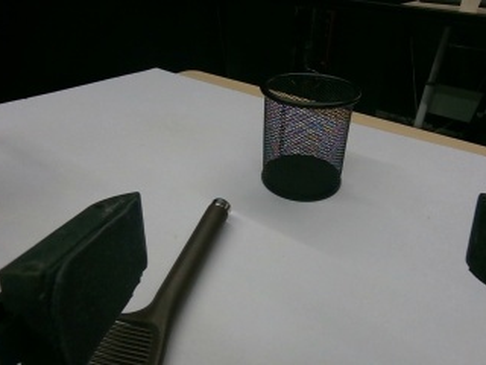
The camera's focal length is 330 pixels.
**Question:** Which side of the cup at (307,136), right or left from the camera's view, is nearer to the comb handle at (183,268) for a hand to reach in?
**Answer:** Left.

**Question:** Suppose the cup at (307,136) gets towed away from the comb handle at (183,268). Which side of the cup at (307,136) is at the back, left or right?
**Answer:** Left.

